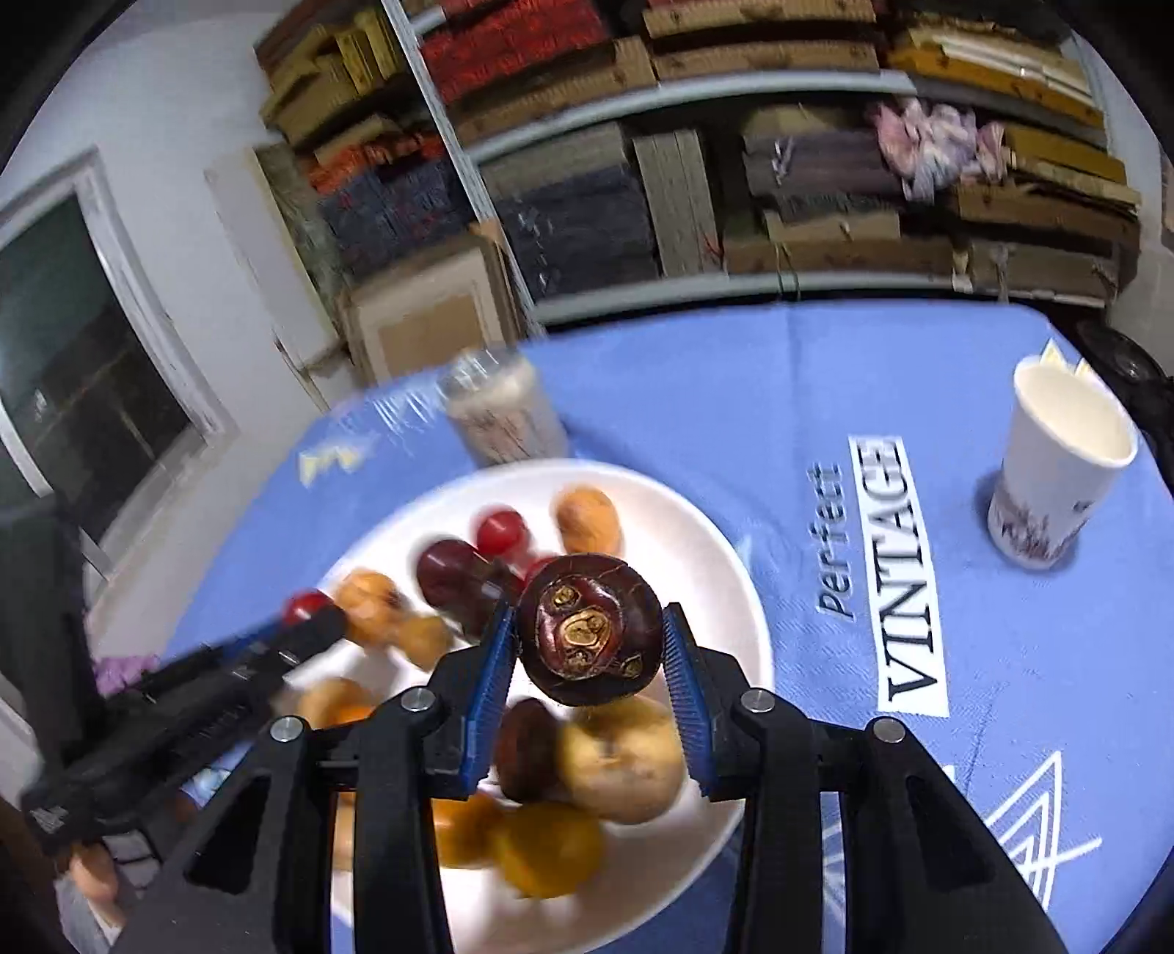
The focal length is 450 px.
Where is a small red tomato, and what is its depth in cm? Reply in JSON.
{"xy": [299, 607], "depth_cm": 17.4}
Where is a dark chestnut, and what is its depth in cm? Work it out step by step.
Pixel: (588, 624)
Edge pixels: (517, 632), (662, 625)
Apparent span = sqrt((662 - 517)**2 + (632 - 625)**2) = 145 px
Actual span ~ 3.7 cm
Distance from the camera = focal length * actual span / apparent span = 450 * 3.7 / 145 = 11.5 cm
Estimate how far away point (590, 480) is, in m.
0.243
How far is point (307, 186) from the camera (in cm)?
104.5
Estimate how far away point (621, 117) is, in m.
0.796
